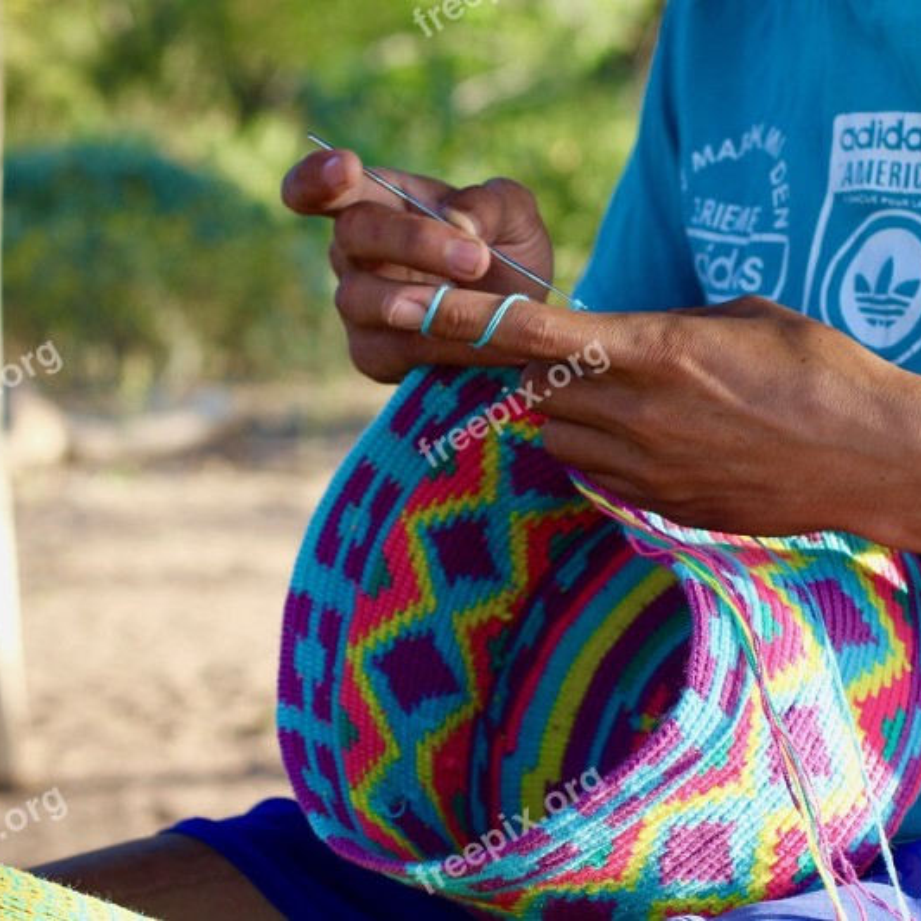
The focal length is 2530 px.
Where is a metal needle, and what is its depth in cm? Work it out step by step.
Pixel: (443, 220)
Edges: (308, 133), (584, 306)
Size in pixels = sqrt((584 - 308)**2 + (306 - 133)**2) = 326 px
True size ~ 10.5 cm
Distance = focal length * true size / size in pixels = 2530 * 10.5 / 326 = 81.5 cm
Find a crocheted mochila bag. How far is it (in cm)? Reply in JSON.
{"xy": [590, 681], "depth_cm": 81.6}
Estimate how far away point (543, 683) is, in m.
0.825
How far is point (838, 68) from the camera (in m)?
0.826
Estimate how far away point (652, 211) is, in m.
0.922
